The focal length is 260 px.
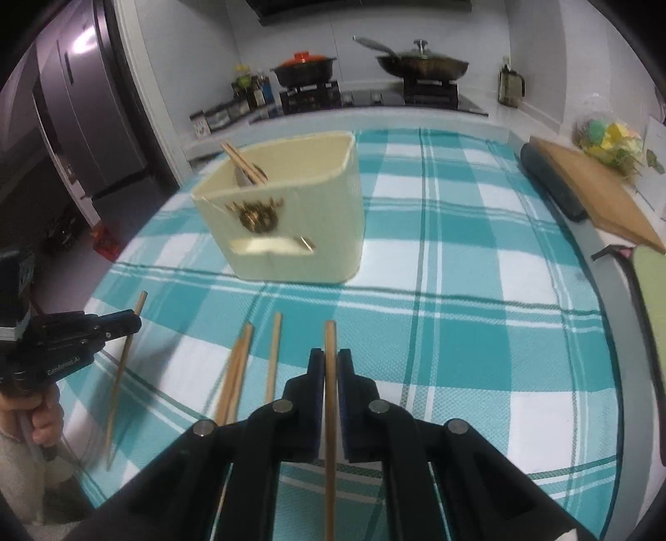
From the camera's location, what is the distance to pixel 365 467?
0.518 feet

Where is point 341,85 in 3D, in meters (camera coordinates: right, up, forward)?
(0.057, 0.914, 0.889)

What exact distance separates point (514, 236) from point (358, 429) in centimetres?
33.4

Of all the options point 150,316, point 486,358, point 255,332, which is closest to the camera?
point 486,358

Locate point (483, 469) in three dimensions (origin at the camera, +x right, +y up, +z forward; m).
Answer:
(0.040, -0.046, 0.044)

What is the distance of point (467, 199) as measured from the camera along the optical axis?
13.20 inches

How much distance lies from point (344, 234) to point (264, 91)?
44.74 inches

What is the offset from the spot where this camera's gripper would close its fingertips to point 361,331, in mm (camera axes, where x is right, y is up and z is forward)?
(29, -4, 106)

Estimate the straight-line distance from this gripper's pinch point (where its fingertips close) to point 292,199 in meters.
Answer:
0.13

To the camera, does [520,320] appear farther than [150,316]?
No

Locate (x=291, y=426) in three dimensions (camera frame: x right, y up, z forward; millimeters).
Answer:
(-11, -42, 68)

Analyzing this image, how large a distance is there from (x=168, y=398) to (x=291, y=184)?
24.5 cm

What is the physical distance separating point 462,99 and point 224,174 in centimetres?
87.1

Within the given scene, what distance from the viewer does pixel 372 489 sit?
14.6cm

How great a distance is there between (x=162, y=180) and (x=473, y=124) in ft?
3.36

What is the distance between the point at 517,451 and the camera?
132mm

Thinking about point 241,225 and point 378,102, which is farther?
point 378,102

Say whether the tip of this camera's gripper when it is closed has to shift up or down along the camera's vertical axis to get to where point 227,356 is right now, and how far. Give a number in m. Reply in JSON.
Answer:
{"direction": "down", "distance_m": 0.033}

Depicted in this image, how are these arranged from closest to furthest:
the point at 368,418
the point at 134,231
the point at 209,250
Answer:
the point at 368,418 → the point at 209,250 → the point at 134,231

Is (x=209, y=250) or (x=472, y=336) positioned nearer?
(x=472, y=336)

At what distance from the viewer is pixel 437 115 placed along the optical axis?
1.625 ft

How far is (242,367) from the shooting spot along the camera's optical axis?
0.743 ft

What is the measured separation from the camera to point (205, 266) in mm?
338

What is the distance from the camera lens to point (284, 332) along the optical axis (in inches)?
9.76

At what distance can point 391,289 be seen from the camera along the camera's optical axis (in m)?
0.26

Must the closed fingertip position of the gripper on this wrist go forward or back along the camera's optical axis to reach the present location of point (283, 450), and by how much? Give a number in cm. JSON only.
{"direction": "back", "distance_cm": 6.8}

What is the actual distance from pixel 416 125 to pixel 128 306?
2.361 ft
